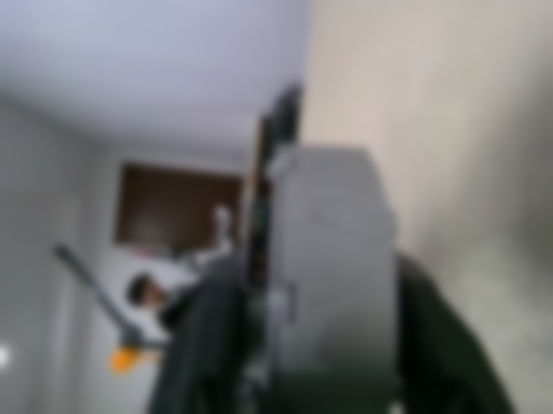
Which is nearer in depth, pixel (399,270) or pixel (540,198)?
Pixel (399,270)

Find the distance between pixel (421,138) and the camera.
Approx. 23.3 cm

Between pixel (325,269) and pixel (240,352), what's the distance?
Approx. 2.7 cm

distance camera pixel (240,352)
Approx. 7.5 cm

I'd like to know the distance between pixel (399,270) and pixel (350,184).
Approx. 2.4 cm

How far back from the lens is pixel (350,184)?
Approx. 8.1 cm

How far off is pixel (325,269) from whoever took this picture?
Approx. 7.0 cm

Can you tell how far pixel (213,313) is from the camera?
Approx. 6.8 cm

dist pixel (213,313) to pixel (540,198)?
Approx. 13.7 cm

